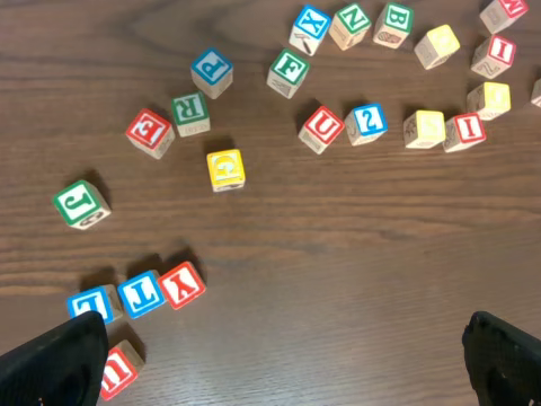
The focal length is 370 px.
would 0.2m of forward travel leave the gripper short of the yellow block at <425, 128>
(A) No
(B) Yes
B
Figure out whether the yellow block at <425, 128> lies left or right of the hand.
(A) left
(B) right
B
